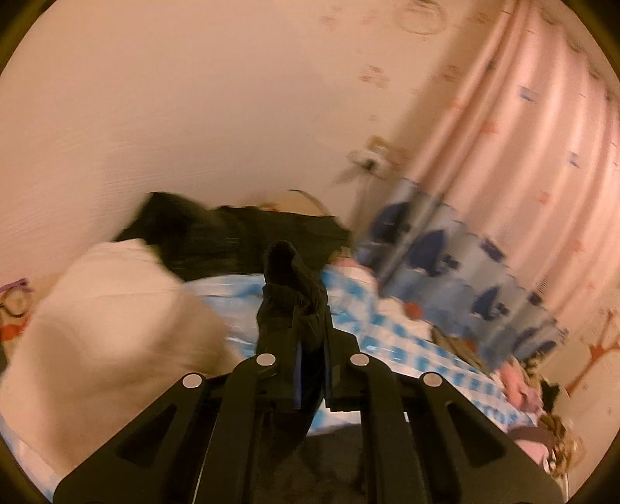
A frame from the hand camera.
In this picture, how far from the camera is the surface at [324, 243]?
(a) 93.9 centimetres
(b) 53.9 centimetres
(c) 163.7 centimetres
(b) 53.9 centimetres
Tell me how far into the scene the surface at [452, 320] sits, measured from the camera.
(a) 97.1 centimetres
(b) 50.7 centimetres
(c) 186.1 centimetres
(a) 97.1 centimetres
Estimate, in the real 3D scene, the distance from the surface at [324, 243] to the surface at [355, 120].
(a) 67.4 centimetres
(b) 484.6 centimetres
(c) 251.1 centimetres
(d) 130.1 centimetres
(a) 67.4 centimetres
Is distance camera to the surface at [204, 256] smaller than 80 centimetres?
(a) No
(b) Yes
(b) Yes
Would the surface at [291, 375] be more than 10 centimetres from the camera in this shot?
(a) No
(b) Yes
(a) No
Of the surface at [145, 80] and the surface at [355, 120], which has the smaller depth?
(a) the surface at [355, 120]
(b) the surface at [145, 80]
(b) the surface at [145, 80]
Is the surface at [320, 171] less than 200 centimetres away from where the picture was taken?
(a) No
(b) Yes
(b) Yes
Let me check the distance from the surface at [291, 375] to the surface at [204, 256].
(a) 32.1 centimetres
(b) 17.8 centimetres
(a) 32.1 centimetres
